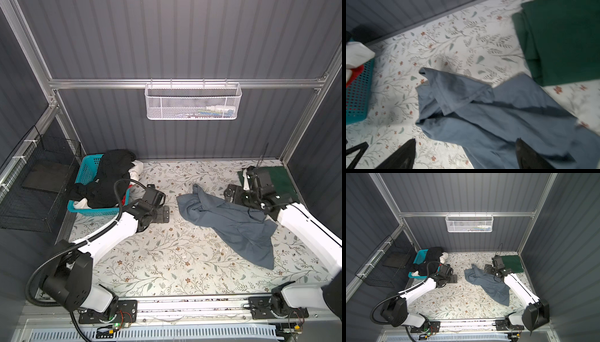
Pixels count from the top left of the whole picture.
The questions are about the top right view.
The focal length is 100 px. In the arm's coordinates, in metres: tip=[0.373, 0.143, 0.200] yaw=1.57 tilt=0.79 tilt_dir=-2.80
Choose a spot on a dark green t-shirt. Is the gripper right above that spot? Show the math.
Dark green t-shirt: at (568, 38)
Going straight down, the gripper lands at: (486, 127)
Error right in the picture ≈ 0.189 m
Error up in the picture ≈ 0.174 m
Picture right, in the arm's axes = (cos(yaw), sin(yaw)) = (cos(1.57), sin(1.57)) = (0.001, 1.000)
Picture up, in the arm's axes = (-sin(yaw), cos(yaw)) = (-1.000, 0.001)
Move = error right × picture right + error up × picture up = 0.189 × (0.001, 1.000) + 0.174 × (-1.000, 0.001) = (-0.174, 0.189) m
Target = tip + move = (0.373, 0.143) + (-0.174, 0.189) = (0.199, 0.332) m
Length of the move = √((-0.174)² + 0.189²) = 0.257 m
Lined up (within 0.02 m)? 0.257 ≥ 0.02, so no
